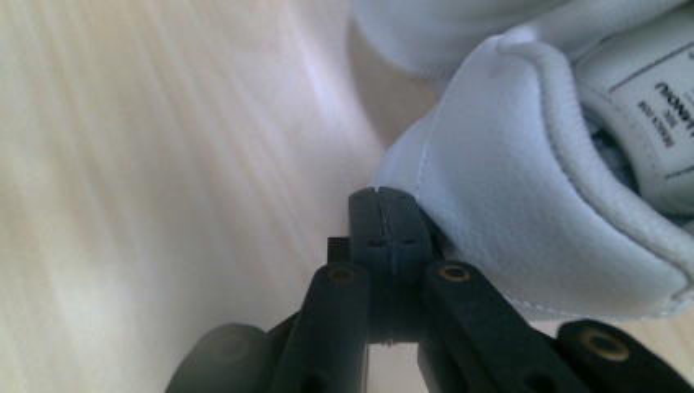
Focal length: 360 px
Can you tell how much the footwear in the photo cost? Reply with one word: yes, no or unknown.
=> Unknown
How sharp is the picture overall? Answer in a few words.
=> Slightly soft and hazy
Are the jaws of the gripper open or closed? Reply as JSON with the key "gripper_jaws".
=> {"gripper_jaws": "closed"}
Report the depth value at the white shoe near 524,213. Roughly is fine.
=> 0.07 meters
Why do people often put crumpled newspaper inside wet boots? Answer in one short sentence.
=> The paper soaks up moisture and helps the boots dry while keeping their shape.
